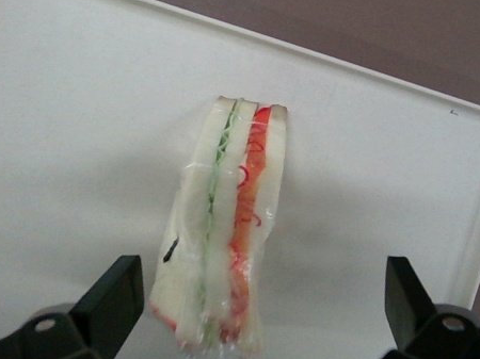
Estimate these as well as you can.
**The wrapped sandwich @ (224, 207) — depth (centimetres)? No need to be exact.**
22

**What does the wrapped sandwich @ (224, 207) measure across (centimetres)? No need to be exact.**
6

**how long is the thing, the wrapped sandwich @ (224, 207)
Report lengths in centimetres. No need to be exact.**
14

